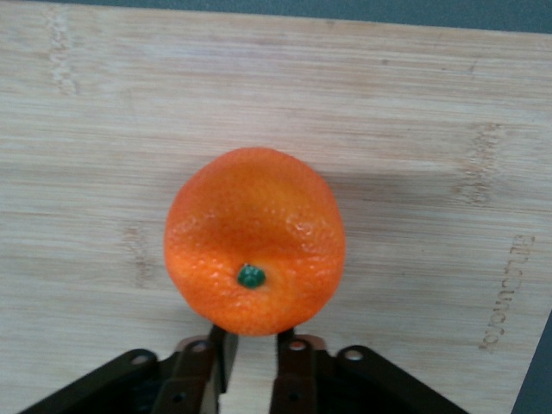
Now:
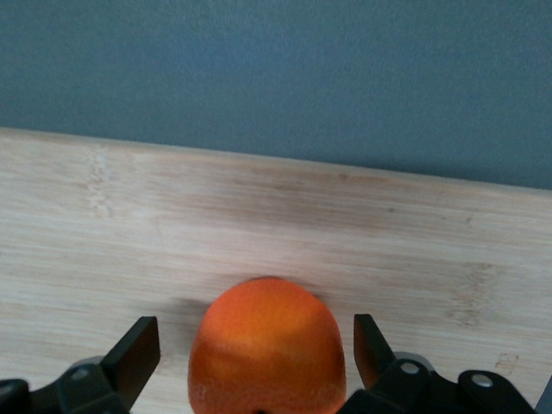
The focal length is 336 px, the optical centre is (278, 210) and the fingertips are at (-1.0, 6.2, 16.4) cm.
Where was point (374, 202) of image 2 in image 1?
[366, 53]
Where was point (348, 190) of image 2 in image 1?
[337, 40]
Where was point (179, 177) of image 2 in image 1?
[150, 37]
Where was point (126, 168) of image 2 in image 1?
[90, 30]
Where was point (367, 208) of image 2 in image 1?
[359, 61]
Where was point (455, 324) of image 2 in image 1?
[464, 202]
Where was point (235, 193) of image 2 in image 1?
[212, 53]
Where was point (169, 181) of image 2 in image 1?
[139, 43]
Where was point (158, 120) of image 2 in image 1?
out of view
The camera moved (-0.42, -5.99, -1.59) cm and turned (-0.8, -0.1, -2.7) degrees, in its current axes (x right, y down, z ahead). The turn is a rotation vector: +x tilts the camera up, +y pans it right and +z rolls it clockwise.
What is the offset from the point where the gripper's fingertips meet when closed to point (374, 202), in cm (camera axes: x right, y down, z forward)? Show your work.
In image 1: (366, 53)
Lens distortion: small
With the camera's turn undone = (366, 53) rotated by (0.8, 0.1, 2.7) degrees = (375, 52)
Shift in y = 52 - 202 = -150 px
Pixels from centre = 52 - 210 = -158 px
Depth = (focal length × move down - pixels from centre × move ahead) / shift = (336 × (-5.99) - (-158) × (-1.59)) / (-150) = (-2012.64 - 251.22) / (-150) = -2263.86 / (-150) = 15.1 cm
Right of the camera = (x - centre x) × depth / focal length = (374 - 278) × 15.1 / 336 = 4.3 cm
Down from the camera = (y - centre y) × depth / focal length = (202 - 210) × 15.1 / 336 = -0.4 cm
Offset = (right, down, depth) - fingertips = (4.3, -0.4, 15.1) - (-1.0, 6.2, 16.4) = (5.3, -6.6, -1.3) cm
Between the fingers? no
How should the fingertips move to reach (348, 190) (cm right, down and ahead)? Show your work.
In image 1: (337, 40)
Lens distortion: small
With the camera's turn undone = (337, 40) rotated by (0.8, 0.1, 2.7) degrees = (346, 37)
Shift in y = 37 - 190 = -153 px
Pixels from centre = 37 - 210 = -173 px
Depth = (focal length × move down - pixels from centre × move ahead) / shift = (336 × (-5.99) - (-173) × (-1.59)) / (-153) = (-2012.64 - 275.07) / (-153) = -2287.71 / (-153) = 15.0 cm
Right of the camera = (x - centre x) × depth / focal length = (348 - 278) × 15.0 / 336 = 3.1 cm
Down from the camera = (y - centre y) × depth / focal length = (190 - 210) × 15.0 / 336 = -0.9 cm
Offset = (right, down, depth) - fingertips = (3.1, -0.9, 15.0) - (-1.0, 6.2, 16.4) = (4.1, -7.1, -1.4) cm
Between the fingers? no
